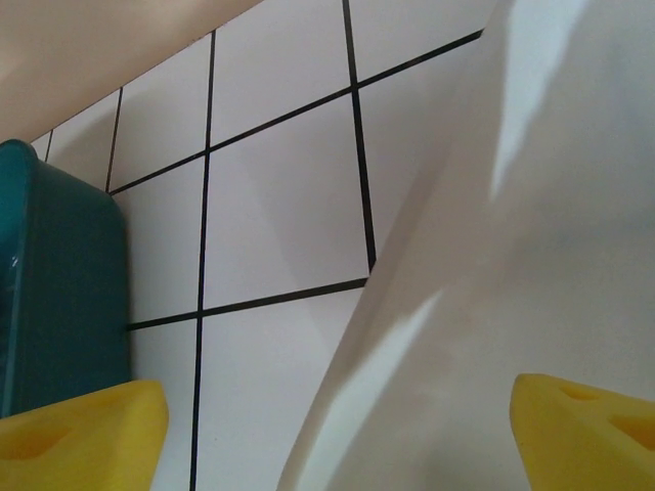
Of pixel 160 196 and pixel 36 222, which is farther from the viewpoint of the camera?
pixel 160 196

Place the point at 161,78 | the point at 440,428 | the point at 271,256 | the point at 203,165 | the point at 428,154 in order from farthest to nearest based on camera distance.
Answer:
the point at 161,78
the point at 203,165
the point at 271,256
the point at 428,154
the point at 440,428

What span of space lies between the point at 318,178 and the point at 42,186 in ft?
0.477

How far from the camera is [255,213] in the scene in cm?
21.0

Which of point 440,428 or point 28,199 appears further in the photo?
point 28,199

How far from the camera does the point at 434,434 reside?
0.455 feet

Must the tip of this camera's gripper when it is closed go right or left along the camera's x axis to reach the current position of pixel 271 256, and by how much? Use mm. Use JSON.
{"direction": "left", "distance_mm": 29}

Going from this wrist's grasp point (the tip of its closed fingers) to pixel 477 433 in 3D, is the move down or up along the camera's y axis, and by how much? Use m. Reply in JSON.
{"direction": "down", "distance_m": 0.026}

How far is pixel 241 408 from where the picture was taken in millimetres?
179

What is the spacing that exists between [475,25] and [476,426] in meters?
0.164

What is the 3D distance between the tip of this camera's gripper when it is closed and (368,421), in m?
0.066

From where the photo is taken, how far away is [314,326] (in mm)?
172

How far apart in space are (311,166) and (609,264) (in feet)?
0.427

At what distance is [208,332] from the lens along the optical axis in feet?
0.671

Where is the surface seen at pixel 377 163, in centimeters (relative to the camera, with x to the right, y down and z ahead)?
(2.2, -3.9, 18.1)

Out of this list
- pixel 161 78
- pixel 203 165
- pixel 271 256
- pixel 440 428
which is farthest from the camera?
pixel 161 78

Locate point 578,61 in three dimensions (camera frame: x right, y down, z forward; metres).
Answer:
(0.094, -0.070, 0.150)

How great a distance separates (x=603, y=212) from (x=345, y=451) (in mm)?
124

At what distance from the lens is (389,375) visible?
0.152m

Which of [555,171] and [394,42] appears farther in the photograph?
[394,42]

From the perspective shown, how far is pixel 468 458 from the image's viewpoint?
0.432 feet

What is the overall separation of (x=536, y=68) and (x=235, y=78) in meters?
0.172

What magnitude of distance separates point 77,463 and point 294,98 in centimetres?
19.6

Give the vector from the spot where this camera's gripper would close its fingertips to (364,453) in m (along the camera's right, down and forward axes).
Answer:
(0.012, 0.041, 0.055)

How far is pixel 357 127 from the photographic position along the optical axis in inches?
7.61

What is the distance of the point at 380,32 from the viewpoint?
203mm

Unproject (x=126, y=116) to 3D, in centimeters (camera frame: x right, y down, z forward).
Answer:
(-15.3, -10.2, 30.6)
